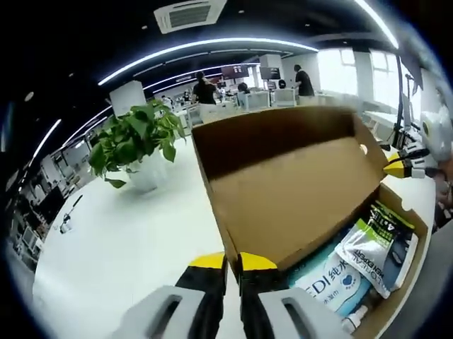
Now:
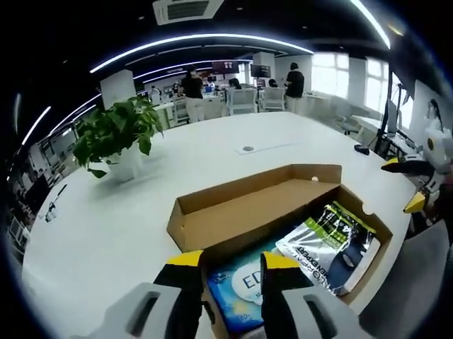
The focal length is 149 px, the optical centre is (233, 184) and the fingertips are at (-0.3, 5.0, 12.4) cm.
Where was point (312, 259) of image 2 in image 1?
[369, 260]
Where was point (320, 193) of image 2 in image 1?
[367, 193]
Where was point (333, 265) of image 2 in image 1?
[386, 264]
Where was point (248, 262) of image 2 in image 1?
[310, 269]
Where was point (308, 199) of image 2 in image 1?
[359, 202]
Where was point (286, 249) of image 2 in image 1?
[344, 253]
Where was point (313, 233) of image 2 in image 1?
[364, 234]
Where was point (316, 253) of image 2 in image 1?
[371, 255]
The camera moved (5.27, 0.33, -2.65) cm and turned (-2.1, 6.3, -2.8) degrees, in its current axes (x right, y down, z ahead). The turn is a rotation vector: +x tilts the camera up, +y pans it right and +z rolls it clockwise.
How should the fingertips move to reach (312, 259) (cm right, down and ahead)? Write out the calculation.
Match in image 1: (369, 260)
Lens distortion: too large to triangulate
Depth by eye ≈ 16.2 cm
Right of the camera ≈ 10.7 cm
Down from the camera ≈ 10.2 cm
Offset = (right, down, depth) - fingertips = (10.7, 10.2, 16.2) - (-0.3, 5.0, 12.4) = (11.0, 5.2, 3.8) cm
Would closing now pinch that exact spot? no
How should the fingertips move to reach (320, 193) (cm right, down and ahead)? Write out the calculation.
Match in image 1: (367, 193)
Lens distortion: too large to triangulate
Depth by eye ≈ 22.6 cm
Right of the camera ≈ 14.9 cm
Down from the camera ≈ 1.6 cm
Offset = (right, down, depth) - fingertips = (14.9, 1.6, 22.6) - (-0.3, 5.0, 12.4) = (15.2, -3.4, 10.2) cm
Would closing now pinch that exact spot? no
